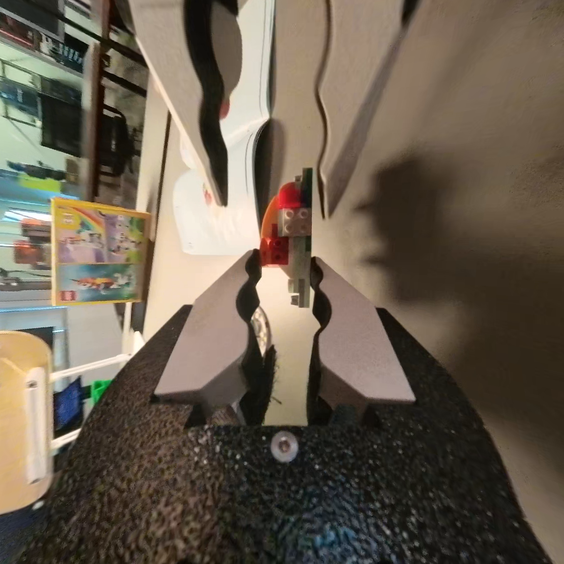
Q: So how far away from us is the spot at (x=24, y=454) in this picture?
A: 404 mm
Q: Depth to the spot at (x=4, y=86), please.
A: 3808 mm
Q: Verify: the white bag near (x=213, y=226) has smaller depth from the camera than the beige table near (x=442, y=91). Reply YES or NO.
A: NO
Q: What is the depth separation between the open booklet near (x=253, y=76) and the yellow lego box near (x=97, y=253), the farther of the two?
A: 220 mm
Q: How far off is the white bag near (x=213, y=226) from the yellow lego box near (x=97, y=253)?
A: 319 mm
